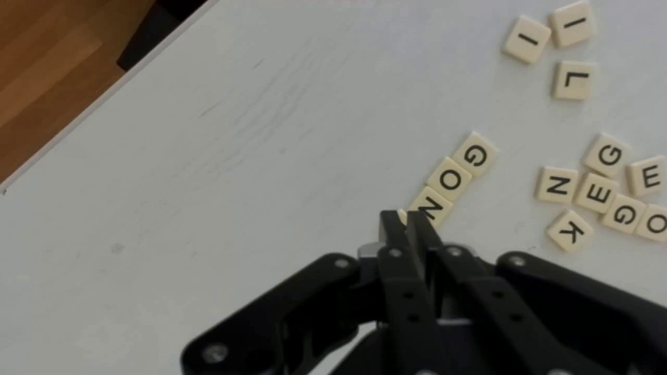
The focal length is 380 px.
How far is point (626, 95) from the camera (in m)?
0.202
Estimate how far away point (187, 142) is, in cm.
21.0
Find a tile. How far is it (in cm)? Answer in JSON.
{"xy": [529, 35], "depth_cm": 19.4}
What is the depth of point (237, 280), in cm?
22.5
